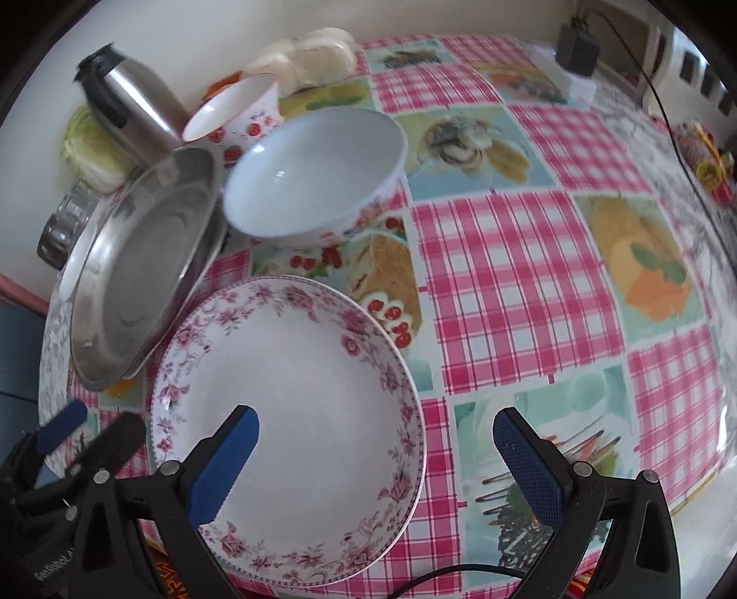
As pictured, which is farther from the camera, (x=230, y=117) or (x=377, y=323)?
(x=230, y=117)

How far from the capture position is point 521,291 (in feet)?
0.492

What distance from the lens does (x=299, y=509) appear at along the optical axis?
0.134m

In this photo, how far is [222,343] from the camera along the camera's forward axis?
17.0 centimetres

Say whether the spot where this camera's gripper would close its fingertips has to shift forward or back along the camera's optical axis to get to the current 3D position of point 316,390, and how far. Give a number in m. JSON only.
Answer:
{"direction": "forward", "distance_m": 0.023}

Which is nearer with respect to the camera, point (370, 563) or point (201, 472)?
point (201, 472)

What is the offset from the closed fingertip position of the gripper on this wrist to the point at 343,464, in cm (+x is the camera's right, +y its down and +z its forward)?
(-1.7, 3.8, 0.8)

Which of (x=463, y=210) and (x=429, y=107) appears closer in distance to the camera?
(x=463, y=210)

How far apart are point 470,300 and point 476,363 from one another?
0.036 metres

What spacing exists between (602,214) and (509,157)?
0.281ft

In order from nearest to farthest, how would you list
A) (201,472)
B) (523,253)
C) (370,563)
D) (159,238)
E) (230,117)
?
1. (201,472)
2. (370,563)
3. (523,253)
4. (159,238)
5. (230,117)

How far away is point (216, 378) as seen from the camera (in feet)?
0.549

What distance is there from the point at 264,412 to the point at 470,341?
0.126 meters

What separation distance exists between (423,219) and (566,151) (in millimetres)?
158

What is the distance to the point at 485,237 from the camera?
0.537 ft

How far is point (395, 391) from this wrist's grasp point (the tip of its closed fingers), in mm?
11

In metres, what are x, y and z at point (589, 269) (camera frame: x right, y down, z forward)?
(0.141, -0.036, 0.143)

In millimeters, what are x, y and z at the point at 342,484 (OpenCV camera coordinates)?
(-17, 86, 134)

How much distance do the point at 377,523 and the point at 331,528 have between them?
3.0 cm

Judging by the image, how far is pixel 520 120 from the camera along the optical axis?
18.6 cm

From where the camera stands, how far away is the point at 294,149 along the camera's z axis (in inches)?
6.71

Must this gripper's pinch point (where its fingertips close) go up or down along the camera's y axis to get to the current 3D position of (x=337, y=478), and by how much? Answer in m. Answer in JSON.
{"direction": "down", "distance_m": 0.046}

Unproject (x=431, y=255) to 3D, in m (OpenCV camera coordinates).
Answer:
(0.036, -0.042, 0.168)

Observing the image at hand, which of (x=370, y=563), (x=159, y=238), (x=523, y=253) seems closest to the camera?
(x=370, y=563)

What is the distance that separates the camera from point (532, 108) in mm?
188

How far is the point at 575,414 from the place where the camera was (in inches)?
4.90

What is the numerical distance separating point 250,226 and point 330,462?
0.461 ft
